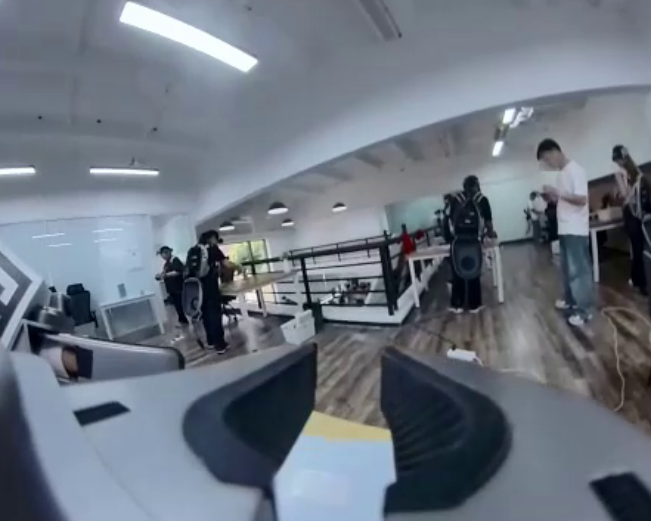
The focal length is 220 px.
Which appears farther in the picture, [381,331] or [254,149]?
[254,149]

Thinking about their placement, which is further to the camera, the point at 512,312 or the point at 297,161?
the point at 297,161

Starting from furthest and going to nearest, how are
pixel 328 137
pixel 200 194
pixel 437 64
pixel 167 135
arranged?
pixel 200 194
pixel 167 135
pixel 328 137
pixel 437 64

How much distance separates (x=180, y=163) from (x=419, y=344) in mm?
6165

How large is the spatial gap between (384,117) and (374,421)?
293.1cm

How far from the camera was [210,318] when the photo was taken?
2.760 meters

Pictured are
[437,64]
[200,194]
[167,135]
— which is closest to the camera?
[437,64]

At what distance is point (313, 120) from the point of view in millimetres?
2820

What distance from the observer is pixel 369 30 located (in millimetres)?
1915

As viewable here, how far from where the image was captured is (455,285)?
2.486m

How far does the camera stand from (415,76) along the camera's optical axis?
1929 mm

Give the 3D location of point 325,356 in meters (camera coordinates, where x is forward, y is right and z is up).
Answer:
(2.235, -0.011, -0.989)

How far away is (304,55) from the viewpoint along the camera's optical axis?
2340 mm

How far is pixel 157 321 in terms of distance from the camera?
12.972 ft

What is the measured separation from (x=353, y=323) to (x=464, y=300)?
1.447 m

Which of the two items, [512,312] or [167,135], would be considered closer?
[512,312]

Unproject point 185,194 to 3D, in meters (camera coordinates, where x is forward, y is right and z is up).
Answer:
(4.939, -3.491, 1.553)

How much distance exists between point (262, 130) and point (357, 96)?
1.843 meters

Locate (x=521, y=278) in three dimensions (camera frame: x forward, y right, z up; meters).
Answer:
(2.901, 3.231, -0.378)

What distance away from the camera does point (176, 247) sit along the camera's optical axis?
542.6 cm

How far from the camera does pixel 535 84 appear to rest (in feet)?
4.041

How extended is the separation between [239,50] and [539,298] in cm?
423.0

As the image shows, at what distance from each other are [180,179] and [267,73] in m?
3.578
